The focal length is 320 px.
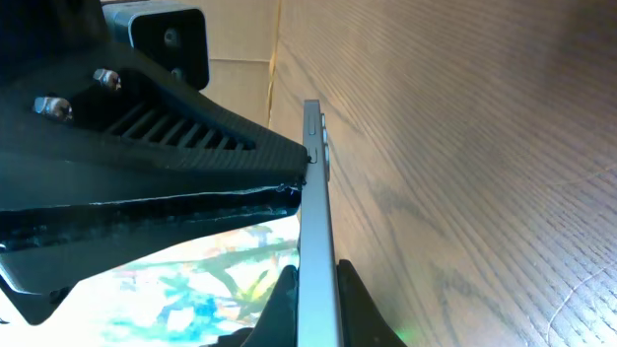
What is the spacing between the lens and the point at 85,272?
3.32 inches

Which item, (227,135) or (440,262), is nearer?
(227,135)

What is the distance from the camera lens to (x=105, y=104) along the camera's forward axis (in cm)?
9.0

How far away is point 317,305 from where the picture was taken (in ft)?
0.215

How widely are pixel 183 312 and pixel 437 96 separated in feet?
4.102

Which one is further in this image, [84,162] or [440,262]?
[440,262]

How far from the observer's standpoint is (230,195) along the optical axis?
0.086 meters

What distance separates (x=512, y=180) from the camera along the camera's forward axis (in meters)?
0.180

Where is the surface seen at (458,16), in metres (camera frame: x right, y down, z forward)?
(0.098, -0.103, 0.208)

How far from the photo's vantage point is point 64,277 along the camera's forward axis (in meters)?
0.083

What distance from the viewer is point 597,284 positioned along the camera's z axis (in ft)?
0.472

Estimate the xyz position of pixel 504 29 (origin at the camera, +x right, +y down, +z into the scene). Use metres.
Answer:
(0.110, -0.081, 0.178)

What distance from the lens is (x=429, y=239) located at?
0.826 feet

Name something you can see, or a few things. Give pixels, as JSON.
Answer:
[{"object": "phone", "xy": [316, 192]}]

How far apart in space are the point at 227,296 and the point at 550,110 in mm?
1229

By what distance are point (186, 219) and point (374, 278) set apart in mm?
292

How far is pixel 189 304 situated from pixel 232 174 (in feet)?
4.146

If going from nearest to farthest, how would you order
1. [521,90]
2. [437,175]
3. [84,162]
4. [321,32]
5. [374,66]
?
[84,162], [521,90], [437,175], [374,66], [321,32]
